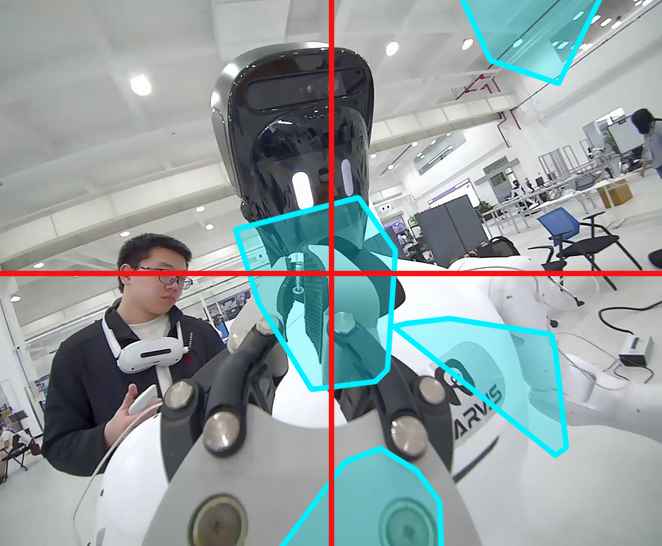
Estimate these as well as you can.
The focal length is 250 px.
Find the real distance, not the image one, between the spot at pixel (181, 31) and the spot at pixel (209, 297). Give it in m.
4.80
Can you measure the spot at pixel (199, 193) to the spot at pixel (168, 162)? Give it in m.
0.70
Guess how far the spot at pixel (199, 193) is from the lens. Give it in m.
4.32
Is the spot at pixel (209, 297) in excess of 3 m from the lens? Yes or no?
yes
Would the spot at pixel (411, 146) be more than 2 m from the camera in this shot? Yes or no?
yes
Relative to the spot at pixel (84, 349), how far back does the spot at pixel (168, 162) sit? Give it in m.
3.55
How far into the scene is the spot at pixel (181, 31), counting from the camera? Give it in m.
2.60
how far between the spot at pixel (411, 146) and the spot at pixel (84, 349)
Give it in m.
6.74
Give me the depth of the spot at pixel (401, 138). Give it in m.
5.31
